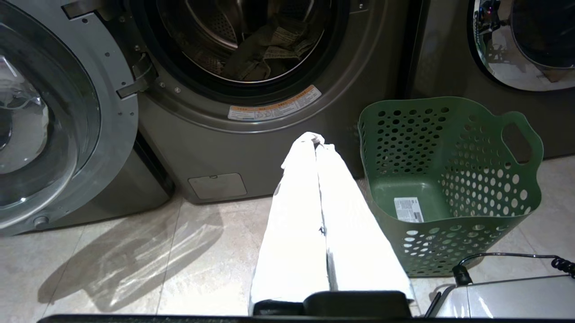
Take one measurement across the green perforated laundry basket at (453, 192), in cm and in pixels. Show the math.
Actual size ≈ 38.8 cm
Edge pixels: (448, 96), (458, 261)
Apparent size = √((458 - 448)² + (261 - 96)²) = 165 px
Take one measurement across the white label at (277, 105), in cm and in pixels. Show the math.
Actual size ≈ 23.9 cm
Edge pixels: (229, 118), (321, 94)
Apparent size = √((321 - 229)² + (118 - 94)²) = 95 px
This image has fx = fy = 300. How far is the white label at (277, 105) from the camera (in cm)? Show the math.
Depth = focal length × actual size / apparent size = 300 × 23.9 / 95 = 75.5 cm
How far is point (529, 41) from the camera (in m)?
0.610
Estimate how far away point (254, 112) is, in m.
0.744
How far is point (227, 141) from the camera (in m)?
0.767
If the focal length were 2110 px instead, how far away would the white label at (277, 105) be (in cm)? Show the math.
Depth = focal length × actual size / apparent size = 2110 × 23.9 / 95 = 530.8 cm
